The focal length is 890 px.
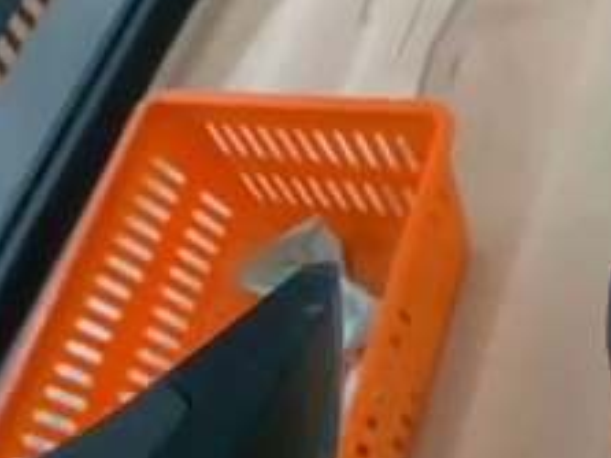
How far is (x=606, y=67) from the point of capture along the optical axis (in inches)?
11.03

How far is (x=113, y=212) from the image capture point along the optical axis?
281 mm

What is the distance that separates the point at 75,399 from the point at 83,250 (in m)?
0.044

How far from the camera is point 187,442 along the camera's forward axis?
0.217ft

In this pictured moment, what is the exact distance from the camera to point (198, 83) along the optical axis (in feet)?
1.215

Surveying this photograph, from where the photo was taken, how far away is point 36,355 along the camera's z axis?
267mm

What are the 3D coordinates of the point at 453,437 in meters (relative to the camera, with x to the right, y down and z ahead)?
(0.042, 0.058, 0.253)

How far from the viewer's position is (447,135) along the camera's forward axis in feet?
0.753

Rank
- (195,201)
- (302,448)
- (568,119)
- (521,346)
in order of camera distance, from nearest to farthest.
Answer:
1. (302,448)
2. (521,346)
3. (568,119)
4. (195,201)

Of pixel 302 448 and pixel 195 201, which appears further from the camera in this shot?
pixel 195 201

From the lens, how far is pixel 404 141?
247mm

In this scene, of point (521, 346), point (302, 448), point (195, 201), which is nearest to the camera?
point (302, 448)

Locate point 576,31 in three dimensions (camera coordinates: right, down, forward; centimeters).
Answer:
(9.3, -6.7, 29.2)

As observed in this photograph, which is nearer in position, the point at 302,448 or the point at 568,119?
the point at 302,448

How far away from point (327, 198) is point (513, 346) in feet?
0.256

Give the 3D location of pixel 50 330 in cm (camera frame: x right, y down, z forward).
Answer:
(-7.3, 2.9, 26.9)

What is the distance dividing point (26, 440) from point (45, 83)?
1719 millimetres

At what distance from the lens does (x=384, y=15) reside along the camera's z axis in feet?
1.106

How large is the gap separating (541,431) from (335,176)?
9.7cm

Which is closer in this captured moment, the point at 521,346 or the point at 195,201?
the point at 521,346

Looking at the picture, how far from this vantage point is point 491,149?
288 millimetres

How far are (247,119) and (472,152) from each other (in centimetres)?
7.5

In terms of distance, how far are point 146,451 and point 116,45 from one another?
335 millimetres
